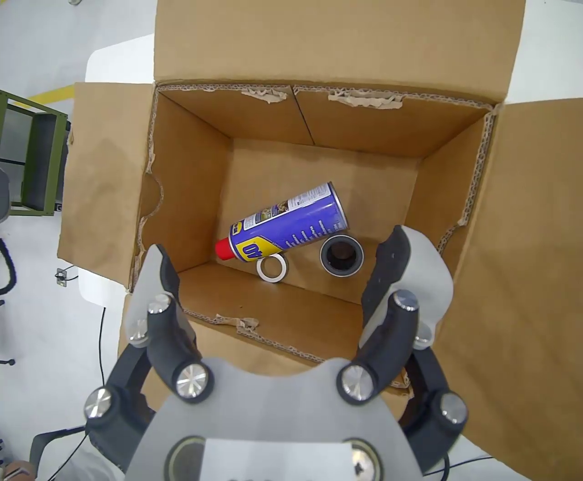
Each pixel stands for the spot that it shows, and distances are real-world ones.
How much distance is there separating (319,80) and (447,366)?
9.37 inches

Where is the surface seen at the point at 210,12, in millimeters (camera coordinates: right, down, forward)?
(-61, -197, 182)

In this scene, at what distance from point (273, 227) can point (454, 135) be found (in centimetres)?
21.2

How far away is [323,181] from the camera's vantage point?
32.5 cm

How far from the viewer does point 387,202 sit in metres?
0.30

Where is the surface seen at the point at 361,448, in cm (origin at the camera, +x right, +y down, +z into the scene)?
(2.0, 5.2, 4.9)

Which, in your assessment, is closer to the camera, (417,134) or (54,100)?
(417,134)

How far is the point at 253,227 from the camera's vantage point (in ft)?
0.97

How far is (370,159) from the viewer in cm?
30.4

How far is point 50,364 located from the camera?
1.54 metres

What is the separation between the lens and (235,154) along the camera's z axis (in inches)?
14.20

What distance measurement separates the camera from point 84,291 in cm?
50.1

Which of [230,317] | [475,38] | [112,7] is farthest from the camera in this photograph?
[112,7]

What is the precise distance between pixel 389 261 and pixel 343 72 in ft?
0.49

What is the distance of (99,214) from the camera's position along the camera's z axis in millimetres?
247

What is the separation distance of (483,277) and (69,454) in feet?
8.87

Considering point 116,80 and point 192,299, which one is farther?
point 116,80

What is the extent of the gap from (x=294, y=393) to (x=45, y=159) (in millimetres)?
1972

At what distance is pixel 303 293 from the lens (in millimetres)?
331

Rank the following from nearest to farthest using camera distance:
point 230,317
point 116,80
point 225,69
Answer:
point 225,69
point 230,317
point 116,80

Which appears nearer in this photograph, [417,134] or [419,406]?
[419,406]

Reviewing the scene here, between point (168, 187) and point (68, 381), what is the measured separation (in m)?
2.19

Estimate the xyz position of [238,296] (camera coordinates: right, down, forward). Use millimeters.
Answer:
(-54, 82, 282)
